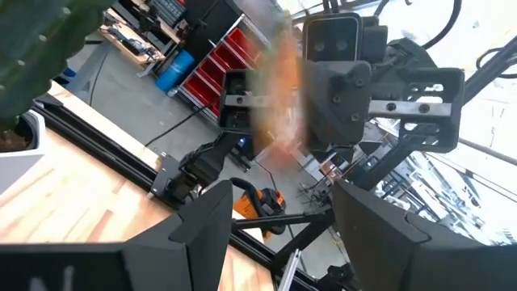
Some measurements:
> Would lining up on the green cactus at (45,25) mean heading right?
no
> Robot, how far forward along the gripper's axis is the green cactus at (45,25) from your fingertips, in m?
around 0.147 meters
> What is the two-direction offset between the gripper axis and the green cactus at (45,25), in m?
0.195 meters left / 0.078 meters up
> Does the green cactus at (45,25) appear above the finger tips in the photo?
yes
